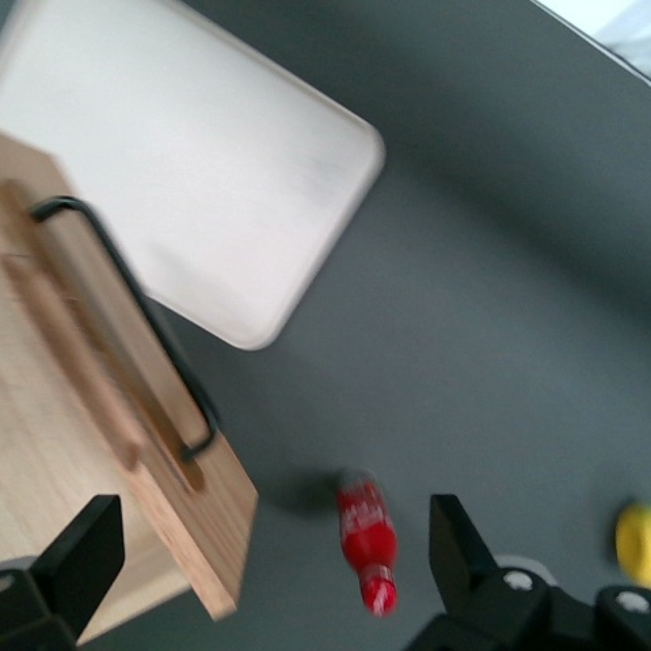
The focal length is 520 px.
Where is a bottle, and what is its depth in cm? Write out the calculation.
Position in the image: (368, 536)
Endpoints: (342, 545), (396, 541)
Apparent span = sqrt((396 - 342)**2 + (545 - 541)**2) = 54 px
True span ~ 4.9 cm
Distance from the camera = focal length * true span / apparent span = 520 * 4.9 / 54 = 47.2 cm
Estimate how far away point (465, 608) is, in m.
0.09
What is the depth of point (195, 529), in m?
0.26
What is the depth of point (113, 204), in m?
0.54
